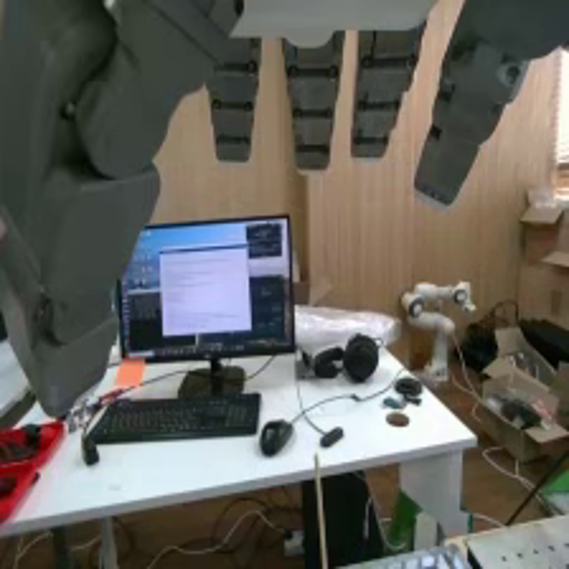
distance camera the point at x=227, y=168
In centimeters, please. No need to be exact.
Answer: The point at x=227, y=168 sits about 275 centimeters away.
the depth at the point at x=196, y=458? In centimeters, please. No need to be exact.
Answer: Looks like 81 centimeters.
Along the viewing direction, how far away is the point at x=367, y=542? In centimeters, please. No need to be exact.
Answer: 103 centimeters from the camera.
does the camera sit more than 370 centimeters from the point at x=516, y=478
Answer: no
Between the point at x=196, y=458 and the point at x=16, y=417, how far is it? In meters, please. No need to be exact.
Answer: Straight line: 0.71 meters.
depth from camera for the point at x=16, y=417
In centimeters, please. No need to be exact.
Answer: I'd say 109 centimeters.
